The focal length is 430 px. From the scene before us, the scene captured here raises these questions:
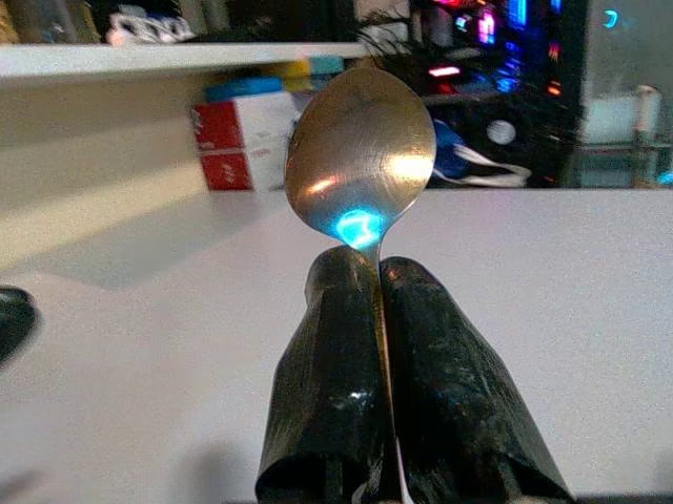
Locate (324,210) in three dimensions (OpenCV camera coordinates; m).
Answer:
(-0.004, -0.010, 0.121)

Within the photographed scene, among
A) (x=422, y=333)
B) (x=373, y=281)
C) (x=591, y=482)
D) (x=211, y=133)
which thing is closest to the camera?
(x=422, y=333)

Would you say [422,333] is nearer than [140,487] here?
Yes

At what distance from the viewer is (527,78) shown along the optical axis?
0.931 m

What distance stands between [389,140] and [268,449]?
0.087m

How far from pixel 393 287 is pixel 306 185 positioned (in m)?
0.049

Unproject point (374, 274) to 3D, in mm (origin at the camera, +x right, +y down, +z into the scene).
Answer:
(9, 6, 100)

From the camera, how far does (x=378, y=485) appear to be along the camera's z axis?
0.199 ft

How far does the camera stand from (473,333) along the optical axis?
0.069m

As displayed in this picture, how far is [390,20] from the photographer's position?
1071 mm

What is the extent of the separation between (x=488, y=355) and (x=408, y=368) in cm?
1.3

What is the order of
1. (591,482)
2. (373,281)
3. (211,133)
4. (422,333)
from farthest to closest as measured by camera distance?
1. (211,133)
2. (591,482)
3. (373,281)
4. (422,333)

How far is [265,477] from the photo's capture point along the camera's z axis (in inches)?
2.41

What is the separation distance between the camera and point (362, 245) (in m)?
0.120

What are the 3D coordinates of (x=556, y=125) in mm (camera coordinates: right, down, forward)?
(454, -252, 881)

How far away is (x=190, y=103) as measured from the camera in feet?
2.944

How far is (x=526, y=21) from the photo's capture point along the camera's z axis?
91.3 cm

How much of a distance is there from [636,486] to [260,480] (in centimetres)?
19.3

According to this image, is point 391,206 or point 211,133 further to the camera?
point 211,133

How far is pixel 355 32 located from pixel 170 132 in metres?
0.529

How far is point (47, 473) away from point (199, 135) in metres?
0.783

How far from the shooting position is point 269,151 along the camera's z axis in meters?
0.910

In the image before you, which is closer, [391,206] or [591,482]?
[391,206]
